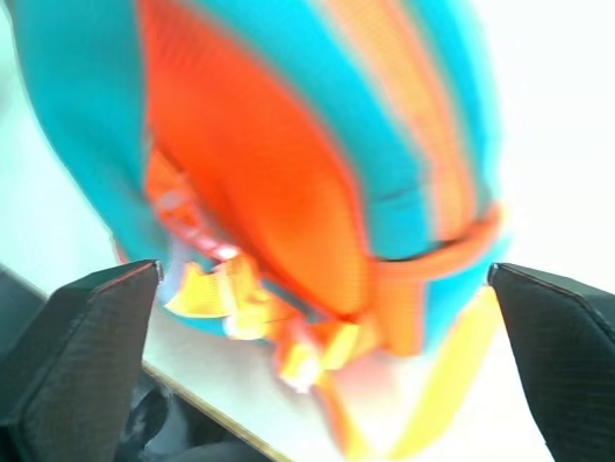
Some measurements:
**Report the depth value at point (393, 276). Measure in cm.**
13.3

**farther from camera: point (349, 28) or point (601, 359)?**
point (349, 28)

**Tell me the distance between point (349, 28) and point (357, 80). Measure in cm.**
1.0

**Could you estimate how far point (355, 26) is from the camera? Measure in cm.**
8.9

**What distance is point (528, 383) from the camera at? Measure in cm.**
8.9

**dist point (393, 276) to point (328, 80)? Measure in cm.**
6.3

